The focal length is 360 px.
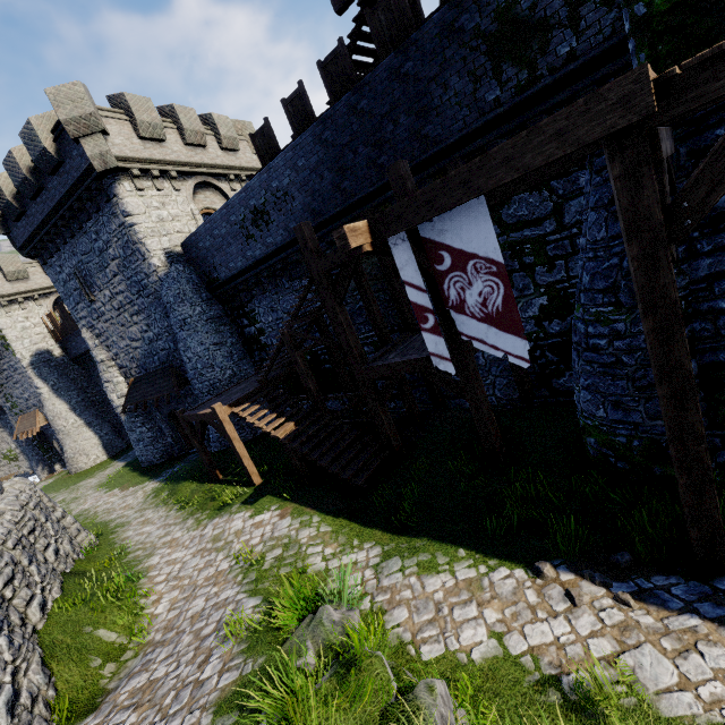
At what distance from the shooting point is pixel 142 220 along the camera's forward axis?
1659 cm

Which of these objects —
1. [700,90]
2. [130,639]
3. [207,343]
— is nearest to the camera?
[700,90]

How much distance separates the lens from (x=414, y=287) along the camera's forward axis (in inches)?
239

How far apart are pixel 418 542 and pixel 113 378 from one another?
22.0 m

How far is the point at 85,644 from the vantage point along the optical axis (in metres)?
7.46

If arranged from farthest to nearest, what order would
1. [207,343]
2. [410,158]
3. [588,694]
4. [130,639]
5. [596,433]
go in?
[207,343] > [410,158] > [130,639] > [596,433] > [588,694]

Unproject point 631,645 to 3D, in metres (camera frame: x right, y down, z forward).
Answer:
(3.18, 3.34, 4.28)

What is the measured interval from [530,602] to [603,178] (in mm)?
6516

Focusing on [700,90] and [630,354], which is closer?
[700,90]

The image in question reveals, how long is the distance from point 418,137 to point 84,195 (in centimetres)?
1599

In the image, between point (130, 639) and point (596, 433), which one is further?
point (130, 639)

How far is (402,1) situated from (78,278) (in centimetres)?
2027

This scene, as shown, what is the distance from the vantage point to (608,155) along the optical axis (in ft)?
12.4

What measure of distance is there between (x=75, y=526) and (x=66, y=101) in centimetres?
1640

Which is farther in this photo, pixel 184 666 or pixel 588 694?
pixel 184 666

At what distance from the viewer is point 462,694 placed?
14.5 feet

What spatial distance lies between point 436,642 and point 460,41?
11712mm

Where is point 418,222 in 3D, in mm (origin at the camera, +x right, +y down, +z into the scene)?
(831, -2073, 5371)

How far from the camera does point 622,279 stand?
574 centimetres

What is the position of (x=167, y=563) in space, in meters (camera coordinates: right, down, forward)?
(-5.58, 5.74, 10.35)

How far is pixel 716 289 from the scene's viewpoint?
17.2 ft

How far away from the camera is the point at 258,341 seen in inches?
722

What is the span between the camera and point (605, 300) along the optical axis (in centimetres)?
597
